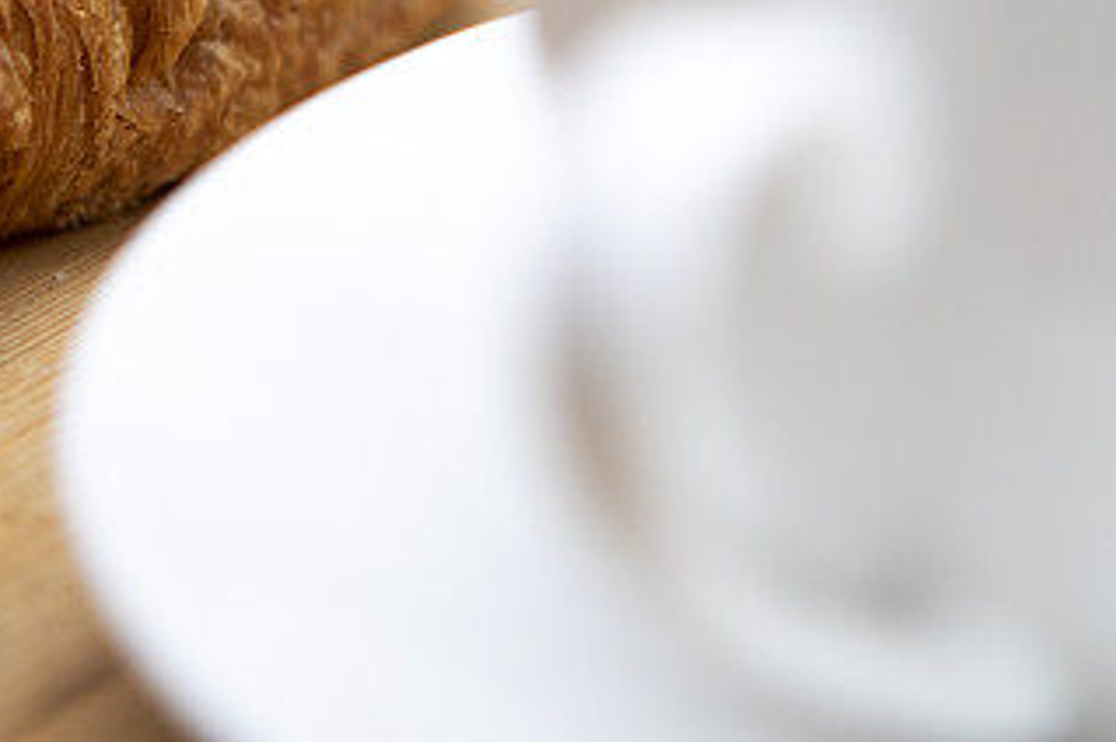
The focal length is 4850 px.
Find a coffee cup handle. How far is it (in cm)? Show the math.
Location: (676, 362)
Opposite edges: (669, 5), (893, 740)
Size in pixels = sqrt((893 - 669)^2 + (740 - 5)^2) = 768 px
Physical size: about 4.5 cm
Depth = focal length * physical size / size in pixels = 4850 * 4.5 / 768 = 28.4 cm
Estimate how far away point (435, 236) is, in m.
0.342
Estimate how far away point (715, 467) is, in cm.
28.3
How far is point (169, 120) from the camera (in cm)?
40.8
